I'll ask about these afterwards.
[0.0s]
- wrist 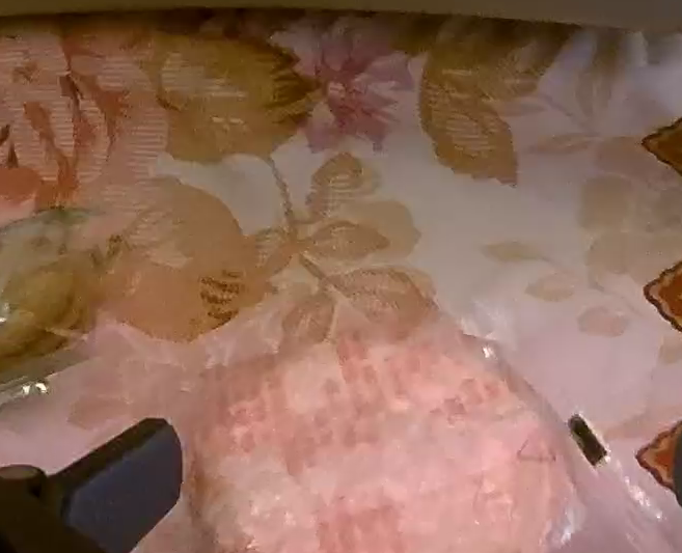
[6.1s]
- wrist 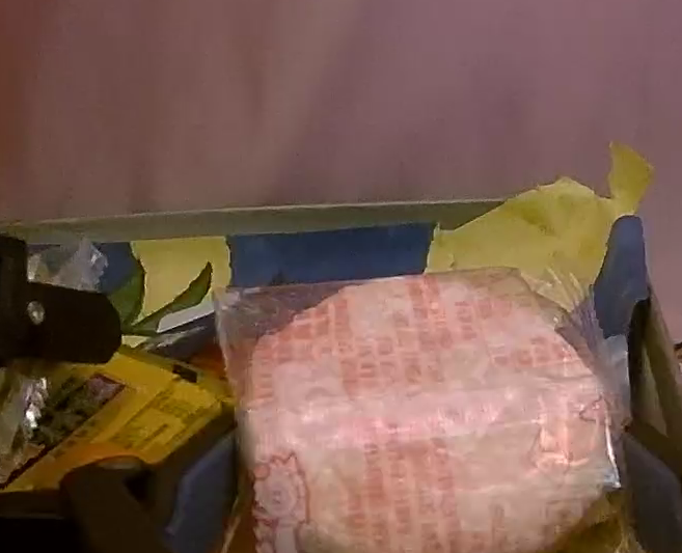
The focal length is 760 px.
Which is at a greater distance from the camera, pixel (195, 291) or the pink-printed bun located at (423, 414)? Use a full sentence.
Comparing pixel (195, 291) with the pink-printed bun located at (423, 414), the object at greater depth is pixel (195, 291).

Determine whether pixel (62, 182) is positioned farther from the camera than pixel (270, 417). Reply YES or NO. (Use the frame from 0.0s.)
YES

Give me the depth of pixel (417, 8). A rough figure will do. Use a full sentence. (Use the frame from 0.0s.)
Pixel (417, 8) has a depth from the camera of 19 cm.

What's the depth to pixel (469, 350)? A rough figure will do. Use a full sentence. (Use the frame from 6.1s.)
Pixel (469, 350) has a depth from the camera of 13 cm.

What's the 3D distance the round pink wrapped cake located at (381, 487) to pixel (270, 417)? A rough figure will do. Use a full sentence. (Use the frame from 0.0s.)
The distance separating the round pink wrapped cake located at (381, 487) and pixel (270, 417) is roughly 3 cm.

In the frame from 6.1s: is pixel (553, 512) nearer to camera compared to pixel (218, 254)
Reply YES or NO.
YES

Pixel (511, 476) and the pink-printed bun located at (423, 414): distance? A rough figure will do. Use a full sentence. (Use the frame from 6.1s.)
The Euclidean distance from pixel (511, 476) to the pink-printed bun located at (423, 414) measures 2 cm.

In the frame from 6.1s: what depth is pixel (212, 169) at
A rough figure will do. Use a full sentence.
Pixel (212, 169) lies at roughly 38 cm from the camera.

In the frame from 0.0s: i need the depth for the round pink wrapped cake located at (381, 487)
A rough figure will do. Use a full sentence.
The round pink wrapped cake located at (381, 487) lies at roughly 14 cm from the camera.

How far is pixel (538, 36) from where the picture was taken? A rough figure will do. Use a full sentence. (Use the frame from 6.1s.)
The camera is separated from pixel (538, 36) by 35 cm.

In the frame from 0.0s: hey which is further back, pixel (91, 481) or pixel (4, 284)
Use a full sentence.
Of pixel (91, 481) and pixel (4, 284), the one with the larger depth is pixel (4, 284).

